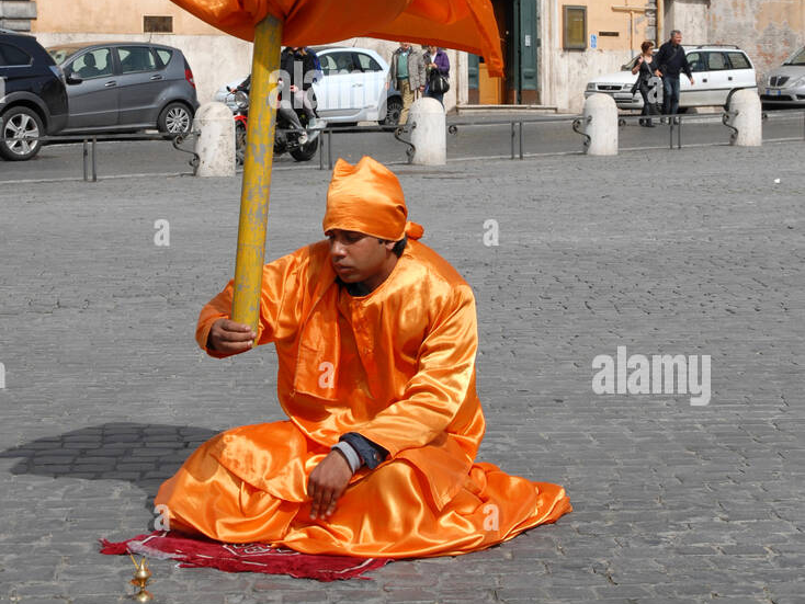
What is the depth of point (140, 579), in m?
4.758
